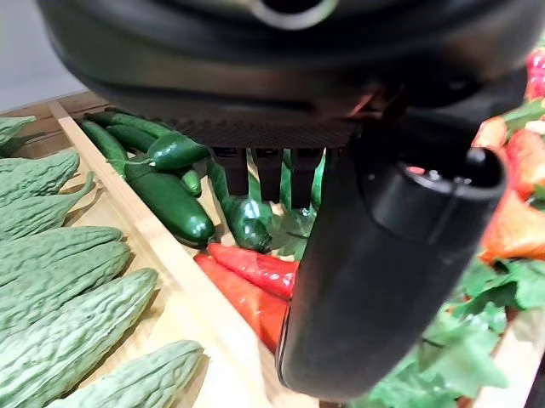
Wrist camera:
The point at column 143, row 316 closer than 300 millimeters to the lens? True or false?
True.

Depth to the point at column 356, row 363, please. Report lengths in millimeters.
81

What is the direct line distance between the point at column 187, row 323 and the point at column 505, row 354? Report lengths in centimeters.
19.3

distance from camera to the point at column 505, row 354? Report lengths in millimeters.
132

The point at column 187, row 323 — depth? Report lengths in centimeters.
19.1

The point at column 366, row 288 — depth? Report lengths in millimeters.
63

